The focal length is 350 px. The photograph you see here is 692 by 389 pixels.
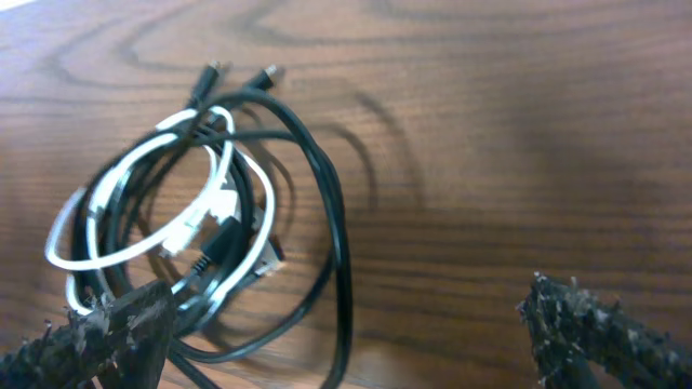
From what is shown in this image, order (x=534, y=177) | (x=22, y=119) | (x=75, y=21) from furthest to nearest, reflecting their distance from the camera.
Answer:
1. (x=75, y=21)
2. (x=22, y=119)
3. (x=534, y=177)

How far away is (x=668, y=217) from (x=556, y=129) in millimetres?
51

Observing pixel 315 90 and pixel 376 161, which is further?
pixel 315 90

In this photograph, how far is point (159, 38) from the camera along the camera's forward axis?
0.27m

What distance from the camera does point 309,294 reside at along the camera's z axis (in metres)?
0.15

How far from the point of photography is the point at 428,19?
0.19m

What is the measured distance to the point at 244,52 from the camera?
0.764ft

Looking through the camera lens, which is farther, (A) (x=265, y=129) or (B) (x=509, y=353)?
(A) (x=265, y=129)

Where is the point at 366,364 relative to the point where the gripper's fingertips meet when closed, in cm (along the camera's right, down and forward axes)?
(0.9, 3.3, 4.4)

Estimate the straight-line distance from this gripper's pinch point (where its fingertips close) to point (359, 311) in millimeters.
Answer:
55

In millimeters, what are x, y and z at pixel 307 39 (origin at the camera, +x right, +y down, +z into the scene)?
(-22, -96, 218)

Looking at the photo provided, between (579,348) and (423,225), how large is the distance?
0.08m

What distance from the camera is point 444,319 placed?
0.14 metres

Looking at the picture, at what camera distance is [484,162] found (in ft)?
0.50

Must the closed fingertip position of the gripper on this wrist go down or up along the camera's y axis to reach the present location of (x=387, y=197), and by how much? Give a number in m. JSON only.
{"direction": "up", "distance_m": 0.033}

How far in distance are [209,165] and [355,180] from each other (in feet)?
0.30

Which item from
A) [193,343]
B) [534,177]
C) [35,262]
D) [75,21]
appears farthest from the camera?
[75,21]

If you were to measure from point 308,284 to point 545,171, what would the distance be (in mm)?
112

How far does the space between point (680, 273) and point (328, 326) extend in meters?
0.13

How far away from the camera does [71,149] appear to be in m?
0.26

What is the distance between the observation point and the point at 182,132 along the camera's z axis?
0.20 meters

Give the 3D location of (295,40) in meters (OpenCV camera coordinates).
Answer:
(-0.030, -0.096, 0.221)

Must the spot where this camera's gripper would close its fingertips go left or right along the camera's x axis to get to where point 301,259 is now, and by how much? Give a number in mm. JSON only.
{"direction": "left", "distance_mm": 19}

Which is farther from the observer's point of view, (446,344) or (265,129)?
(265,129)

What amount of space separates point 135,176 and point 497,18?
221 mm

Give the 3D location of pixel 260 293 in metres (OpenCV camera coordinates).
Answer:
(-0.039, 0.047, 0.165)

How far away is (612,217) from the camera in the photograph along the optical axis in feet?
0.43
